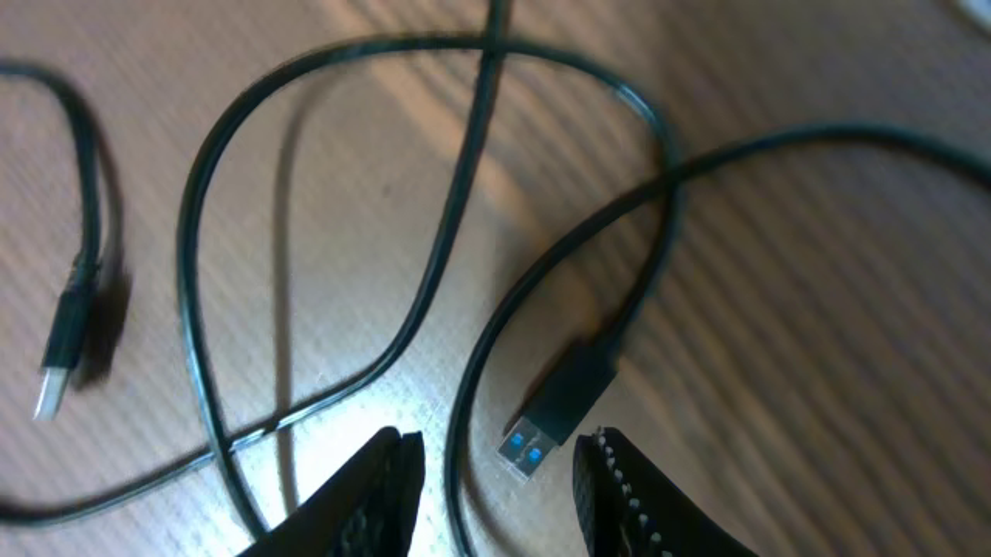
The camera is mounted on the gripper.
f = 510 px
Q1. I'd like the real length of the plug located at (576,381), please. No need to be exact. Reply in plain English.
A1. A ruler laid along the plug located at (576,381) would read about 4 cm.

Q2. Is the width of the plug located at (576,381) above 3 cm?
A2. No

